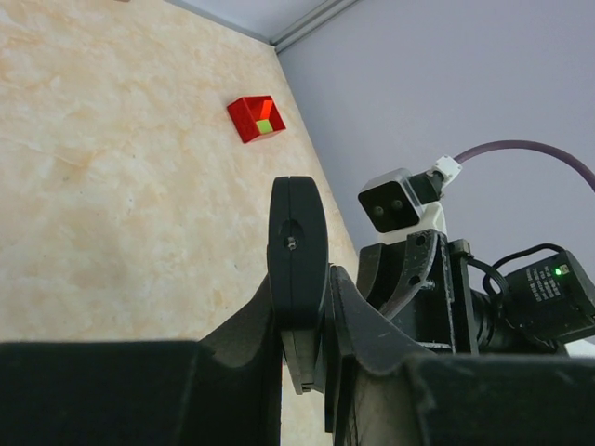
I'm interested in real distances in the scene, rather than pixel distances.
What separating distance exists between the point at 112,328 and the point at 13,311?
0.259 ft

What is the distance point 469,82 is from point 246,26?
441 mm

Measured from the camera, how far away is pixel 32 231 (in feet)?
1.086

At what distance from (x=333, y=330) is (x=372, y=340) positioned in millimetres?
17

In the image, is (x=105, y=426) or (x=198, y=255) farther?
(x=198, y=255)

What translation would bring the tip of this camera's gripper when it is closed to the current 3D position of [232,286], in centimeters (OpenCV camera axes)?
(-8.5, 6.0, 35.5)

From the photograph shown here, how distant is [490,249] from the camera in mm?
771

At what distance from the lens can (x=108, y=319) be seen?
359 mm

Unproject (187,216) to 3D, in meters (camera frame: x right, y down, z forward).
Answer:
(-0.130, -0.007, 0.482)

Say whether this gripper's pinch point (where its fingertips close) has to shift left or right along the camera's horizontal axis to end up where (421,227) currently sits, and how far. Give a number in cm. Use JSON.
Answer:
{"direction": "right", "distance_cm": 8.9}

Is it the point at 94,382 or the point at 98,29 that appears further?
the point at 98,29

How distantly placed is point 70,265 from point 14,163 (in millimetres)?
96

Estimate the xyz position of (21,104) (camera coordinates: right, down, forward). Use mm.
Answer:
(-245, -106, 361)

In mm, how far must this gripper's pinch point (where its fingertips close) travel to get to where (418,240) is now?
147

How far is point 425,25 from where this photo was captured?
0.760 m

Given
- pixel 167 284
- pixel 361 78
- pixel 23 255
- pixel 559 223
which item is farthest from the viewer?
pixel 361 78

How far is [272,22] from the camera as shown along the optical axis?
818 millimetres

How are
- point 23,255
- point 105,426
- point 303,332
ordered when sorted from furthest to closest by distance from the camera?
point 23,255 → point 303,332 → point 105,426

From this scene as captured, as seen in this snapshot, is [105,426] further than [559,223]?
No

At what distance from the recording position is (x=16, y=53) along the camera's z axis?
1.223ft

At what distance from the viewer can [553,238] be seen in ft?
2.345

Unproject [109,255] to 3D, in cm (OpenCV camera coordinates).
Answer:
(-17.6, 3.1, 38.1)

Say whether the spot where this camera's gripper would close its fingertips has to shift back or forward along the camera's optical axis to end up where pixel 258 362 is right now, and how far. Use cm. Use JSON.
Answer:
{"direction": "back", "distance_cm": 7.5}

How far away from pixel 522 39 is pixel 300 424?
724 millimetres

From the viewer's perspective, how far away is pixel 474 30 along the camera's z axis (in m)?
0.721

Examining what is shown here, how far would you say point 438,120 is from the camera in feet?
2.546

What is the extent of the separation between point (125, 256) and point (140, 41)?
296 mm
